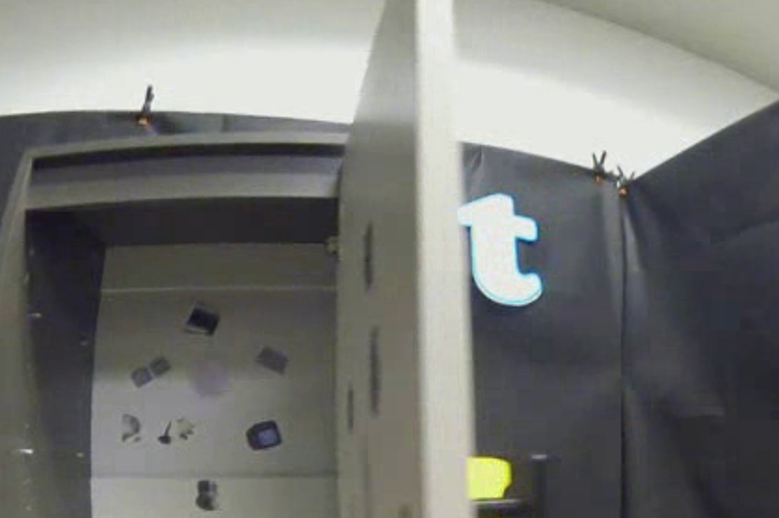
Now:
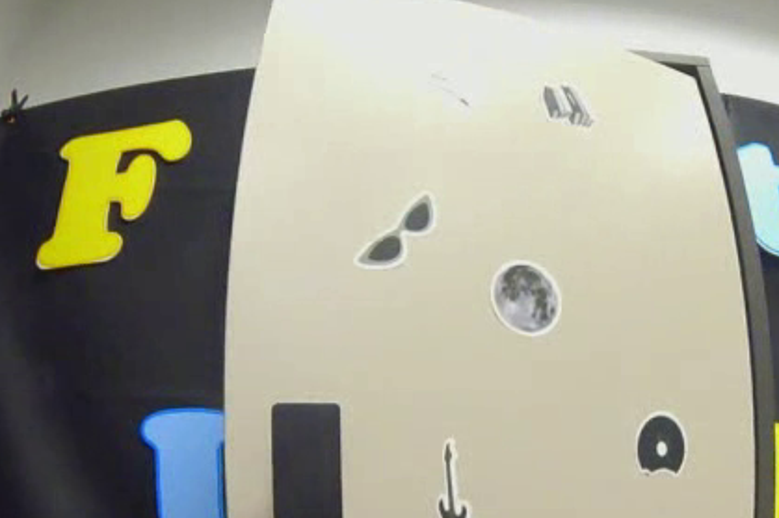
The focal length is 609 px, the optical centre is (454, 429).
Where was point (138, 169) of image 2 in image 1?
out of view
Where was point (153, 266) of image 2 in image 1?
out of view
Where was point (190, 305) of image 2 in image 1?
out of view
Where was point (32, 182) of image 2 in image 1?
out of view
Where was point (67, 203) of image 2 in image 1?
out of view
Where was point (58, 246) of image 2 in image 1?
out of view
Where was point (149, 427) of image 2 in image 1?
out of view
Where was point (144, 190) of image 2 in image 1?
out of view
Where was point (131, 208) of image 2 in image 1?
out of view
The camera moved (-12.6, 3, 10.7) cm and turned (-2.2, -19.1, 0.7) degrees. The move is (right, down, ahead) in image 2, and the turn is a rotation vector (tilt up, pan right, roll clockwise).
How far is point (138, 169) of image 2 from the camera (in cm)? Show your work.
Match in image 1: out of view, so can't triangulate
Depth ≈ 90.0 cm
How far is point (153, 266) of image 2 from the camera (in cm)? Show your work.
Match in image 1: out of view, so can't triangulate
Depth ≈ 89.3 cm
